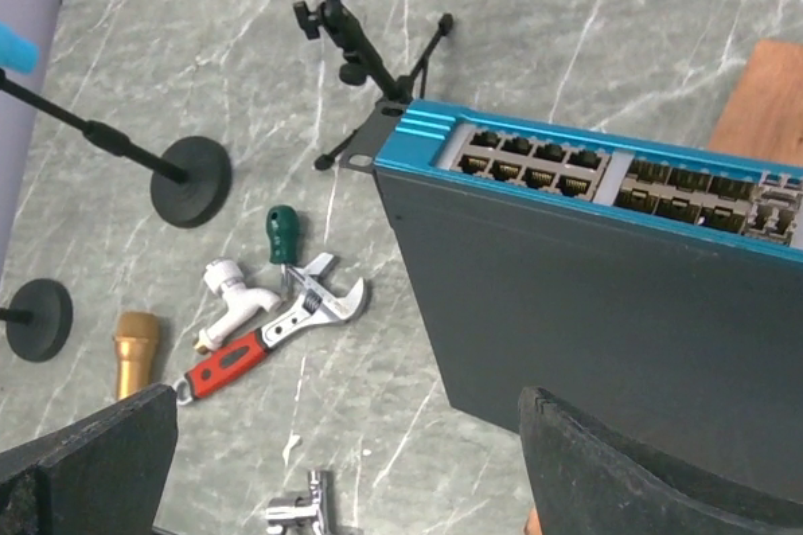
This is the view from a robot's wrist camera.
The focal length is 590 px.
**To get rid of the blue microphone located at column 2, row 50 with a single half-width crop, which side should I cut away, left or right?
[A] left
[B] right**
[A]

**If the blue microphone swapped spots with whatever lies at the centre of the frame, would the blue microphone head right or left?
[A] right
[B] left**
[A]

